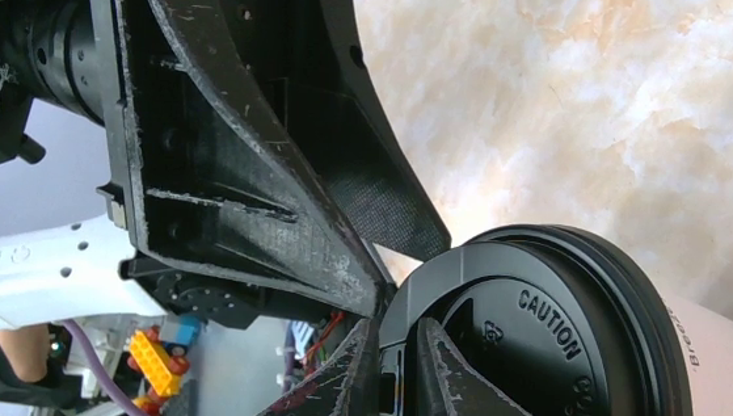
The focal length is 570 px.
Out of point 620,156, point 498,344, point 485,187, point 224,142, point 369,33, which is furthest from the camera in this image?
point 369,33

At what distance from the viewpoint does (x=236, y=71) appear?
0.162 meters

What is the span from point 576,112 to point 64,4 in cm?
22.6

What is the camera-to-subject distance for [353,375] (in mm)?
101

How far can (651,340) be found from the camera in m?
0.107

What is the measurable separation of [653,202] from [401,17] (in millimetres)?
309

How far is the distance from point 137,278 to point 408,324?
10.31 inches

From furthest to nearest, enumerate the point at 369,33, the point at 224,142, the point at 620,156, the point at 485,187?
the point at 369,33
the point at 485,187
the point at 620,156
the point at 224,142

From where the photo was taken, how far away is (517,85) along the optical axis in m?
0.333

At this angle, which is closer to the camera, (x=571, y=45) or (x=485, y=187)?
(x=571, y=45)

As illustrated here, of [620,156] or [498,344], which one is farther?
[620,156]

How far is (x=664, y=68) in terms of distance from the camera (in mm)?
248

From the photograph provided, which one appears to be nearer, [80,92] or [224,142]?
[224,142]

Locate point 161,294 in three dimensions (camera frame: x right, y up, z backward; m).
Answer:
(-0.132, -0.056, -0.375)

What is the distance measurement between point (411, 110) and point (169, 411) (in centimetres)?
57.6

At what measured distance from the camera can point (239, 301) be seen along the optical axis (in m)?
0.381

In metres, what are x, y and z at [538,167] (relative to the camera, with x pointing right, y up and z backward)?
(0.093, 0.022, -0.302)

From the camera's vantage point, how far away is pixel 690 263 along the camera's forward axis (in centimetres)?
21.4

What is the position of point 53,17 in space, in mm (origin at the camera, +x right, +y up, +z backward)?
(-108, 66, -211)

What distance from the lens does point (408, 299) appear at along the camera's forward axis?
15.6cm

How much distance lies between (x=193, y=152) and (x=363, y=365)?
10.3cm

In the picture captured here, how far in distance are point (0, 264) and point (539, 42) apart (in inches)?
14.33

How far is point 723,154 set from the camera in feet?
0.700
